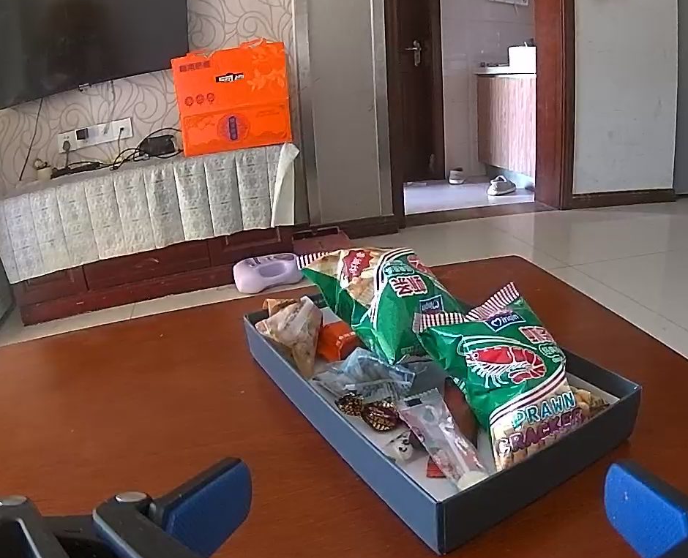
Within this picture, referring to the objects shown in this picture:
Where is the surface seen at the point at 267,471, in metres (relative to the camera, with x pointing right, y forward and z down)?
(-0.053, 0.343, 0.125)

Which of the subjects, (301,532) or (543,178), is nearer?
(301,532)

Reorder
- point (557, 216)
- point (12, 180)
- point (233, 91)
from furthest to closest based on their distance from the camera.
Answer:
point (557, 216)
point (12, 180)
point (233, 91)

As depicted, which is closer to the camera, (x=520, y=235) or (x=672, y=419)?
(x=672, y=419)

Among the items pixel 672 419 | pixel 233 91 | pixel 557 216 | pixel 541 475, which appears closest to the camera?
pixel 541 475

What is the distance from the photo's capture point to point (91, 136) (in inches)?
83.57

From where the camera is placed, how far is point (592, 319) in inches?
19.68

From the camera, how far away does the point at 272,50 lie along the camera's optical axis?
174.9cm

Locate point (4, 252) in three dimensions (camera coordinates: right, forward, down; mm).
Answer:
(-1313, 1791, -131)

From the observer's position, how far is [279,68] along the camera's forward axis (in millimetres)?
1782

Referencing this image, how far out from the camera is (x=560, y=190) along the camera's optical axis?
268.8 cm

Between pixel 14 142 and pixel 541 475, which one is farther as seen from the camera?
pixel 14 142

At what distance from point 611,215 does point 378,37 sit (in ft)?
4.86

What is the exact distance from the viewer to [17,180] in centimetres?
208.5

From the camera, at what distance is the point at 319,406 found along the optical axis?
344mm

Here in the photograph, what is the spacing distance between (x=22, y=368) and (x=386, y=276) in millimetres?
427

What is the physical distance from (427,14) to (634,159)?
1703 millimetres

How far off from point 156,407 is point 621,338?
1.379 feet

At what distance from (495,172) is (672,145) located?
4.125ft

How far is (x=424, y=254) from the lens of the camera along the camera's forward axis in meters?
2.17

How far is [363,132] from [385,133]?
0.10 meters

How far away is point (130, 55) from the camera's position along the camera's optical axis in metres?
2.00

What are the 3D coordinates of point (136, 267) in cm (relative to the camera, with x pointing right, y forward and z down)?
(-78.6, 195.3, -5.6)
